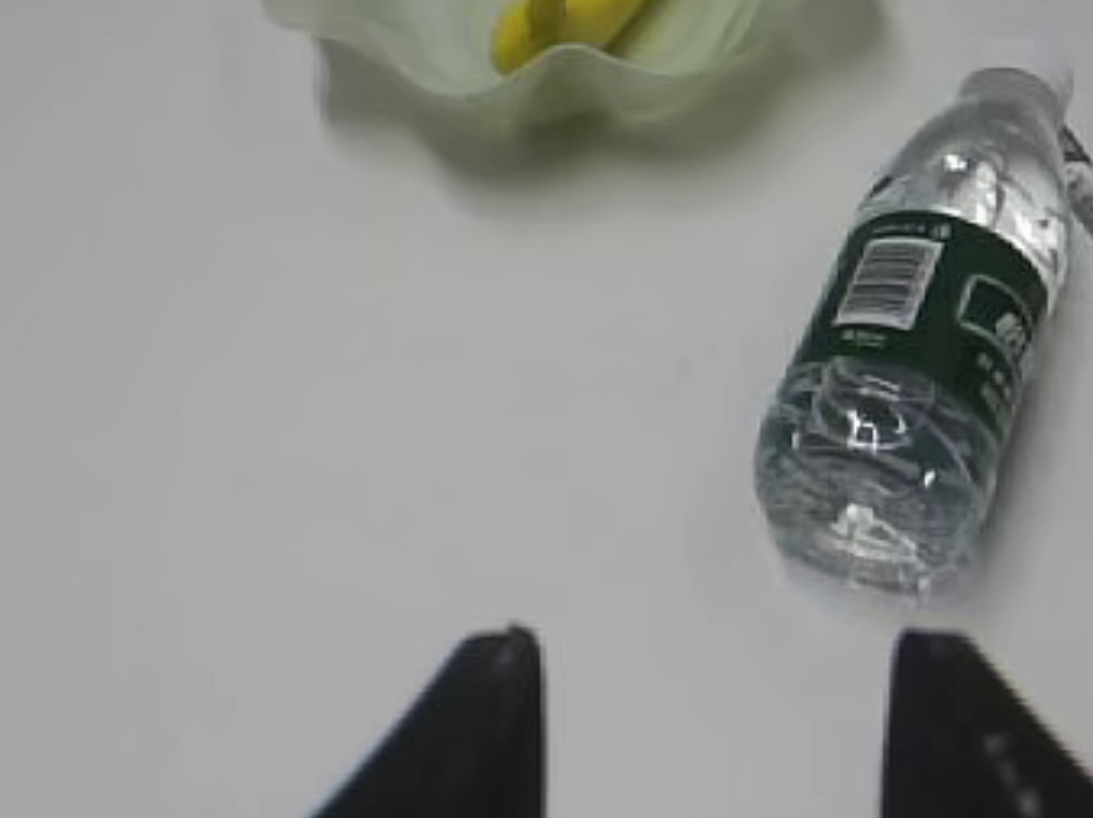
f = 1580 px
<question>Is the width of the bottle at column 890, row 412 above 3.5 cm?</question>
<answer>Yes</answer>
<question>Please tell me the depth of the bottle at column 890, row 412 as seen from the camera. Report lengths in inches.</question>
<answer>Its depth is about 14.7 in.</answer>
